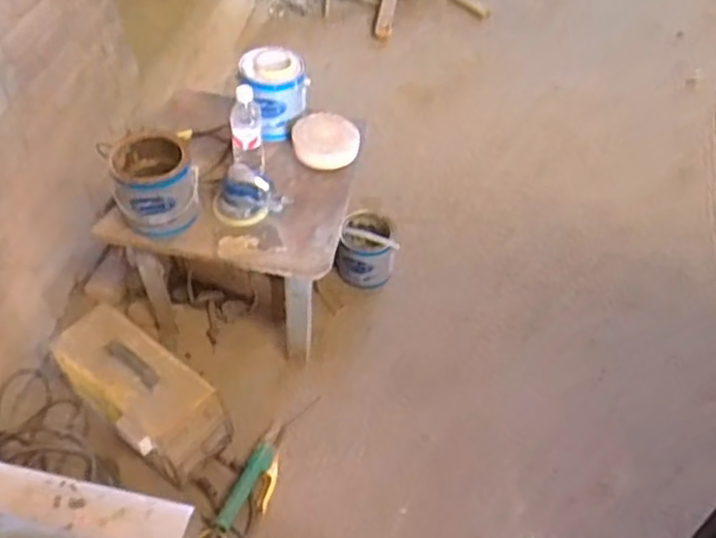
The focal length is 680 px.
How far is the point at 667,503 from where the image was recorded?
5.019ft

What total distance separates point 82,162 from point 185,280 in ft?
1.317

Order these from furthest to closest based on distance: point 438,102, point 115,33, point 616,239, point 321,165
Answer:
point 438,102
point 616,239
point 115,33
point 321,165

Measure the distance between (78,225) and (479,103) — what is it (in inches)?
57.20

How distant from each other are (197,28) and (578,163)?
1.472 m

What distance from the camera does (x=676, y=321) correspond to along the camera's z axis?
1875 millimetres

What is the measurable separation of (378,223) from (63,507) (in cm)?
143.4

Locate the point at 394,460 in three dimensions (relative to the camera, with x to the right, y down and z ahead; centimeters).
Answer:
(8.3, 43.9, 155.0)

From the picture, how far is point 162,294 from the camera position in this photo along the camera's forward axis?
161.3cm

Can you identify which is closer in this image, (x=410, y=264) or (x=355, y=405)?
(x=355, y=405)

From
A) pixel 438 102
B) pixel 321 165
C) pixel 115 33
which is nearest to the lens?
pixel 321 165

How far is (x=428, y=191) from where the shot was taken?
220.1cm

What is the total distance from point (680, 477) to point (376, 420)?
71.6 cm

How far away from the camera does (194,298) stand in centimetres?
182.4

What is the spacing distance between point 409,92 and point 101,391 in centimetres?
162.9

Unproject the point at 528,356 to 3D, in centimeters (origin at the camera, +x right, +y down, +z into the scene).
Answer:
(44.4, 22.7, 176.1)

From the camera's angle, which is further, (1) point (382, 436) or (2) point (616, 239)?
(2) point (616, 239)

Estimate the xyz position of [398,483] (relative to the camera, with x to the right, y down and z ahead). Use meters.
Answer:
(0.091, 0.482, 1.522)

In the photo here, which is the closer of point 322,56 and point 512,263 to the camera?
point 512,263

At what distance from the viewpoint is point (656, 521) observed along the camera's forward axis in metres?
1.509

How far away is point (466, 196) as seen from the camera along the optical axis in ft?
7.220

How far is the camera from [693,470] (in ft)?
5.166

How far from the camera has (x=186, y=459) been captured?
1.416m
